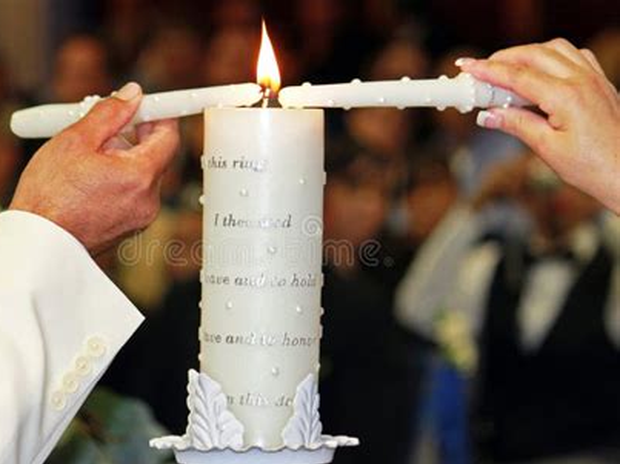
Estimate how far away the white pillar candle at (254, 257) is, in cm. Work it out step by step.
Endpoints: (266, 109), (262, 448)
Physical span ~ 31.4 cm
Apparent span = sqrt((266 - 262)**2 + (448 - 109)**2) = 339 px
Focal length ~ 2680 px
Depth = focal length * physical span / apparent span = 2680 * 31.4 / 339 = 248.2 cm
